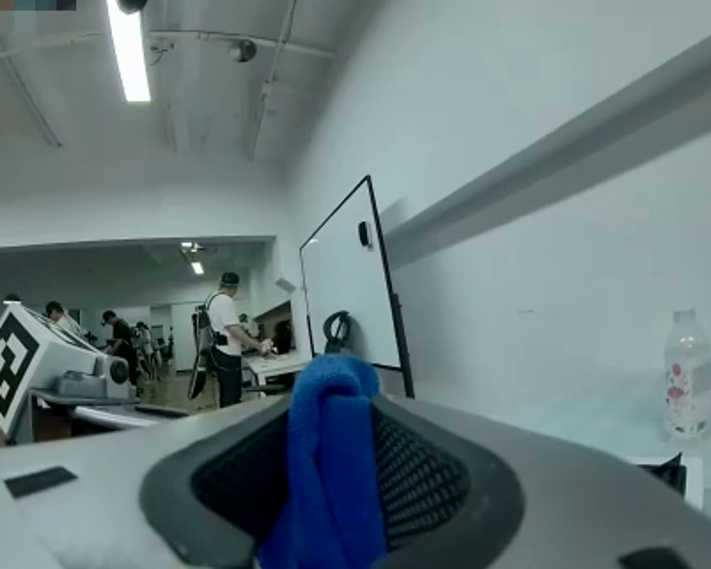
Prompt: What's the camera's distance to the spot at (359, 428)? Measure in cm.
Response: It's roughly 9.2 cm from the lens.

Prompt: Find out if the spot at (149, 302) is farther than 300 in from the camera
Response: No.

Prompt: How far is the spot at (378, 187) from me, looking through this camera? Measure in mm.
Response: Somewhere near 1387 mm.

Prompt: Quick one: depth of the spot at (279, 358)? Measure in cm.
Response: Looks like 255.2 cm.

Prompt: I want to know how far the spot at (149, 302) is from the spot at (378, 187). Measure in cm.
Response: Close to 462.2 cm.

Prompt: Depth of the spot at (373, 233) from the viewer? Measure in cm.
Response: 118.1 cm, roughly.

